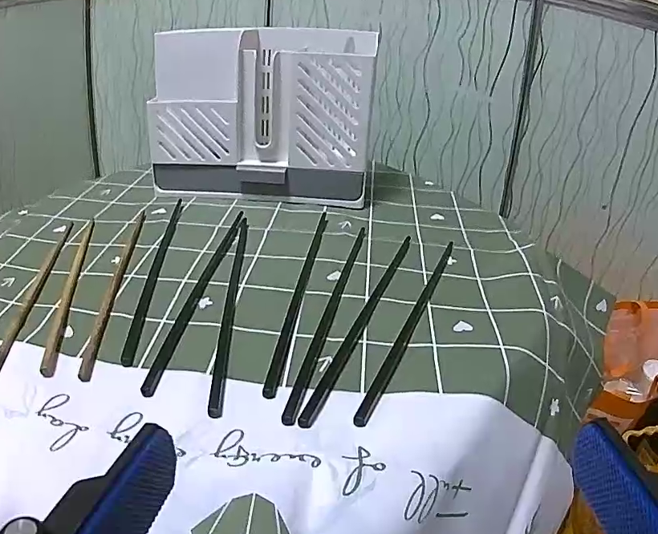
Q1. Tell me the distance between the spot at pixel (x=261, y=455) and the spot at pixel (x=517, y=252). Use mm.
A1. 320mm

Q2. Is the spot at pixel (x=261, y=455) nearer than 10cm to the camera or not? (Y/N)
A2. N

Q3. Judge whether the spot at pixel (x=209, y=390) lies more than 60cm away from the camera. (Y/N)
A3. N

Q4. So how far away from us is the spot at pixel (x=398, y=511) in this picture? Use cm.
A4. 22.4cm

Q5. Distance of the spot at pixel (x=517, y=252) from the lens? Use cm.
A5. 45.0cm

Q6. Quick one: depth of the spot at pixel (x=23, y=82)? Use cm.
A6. 79.9cm

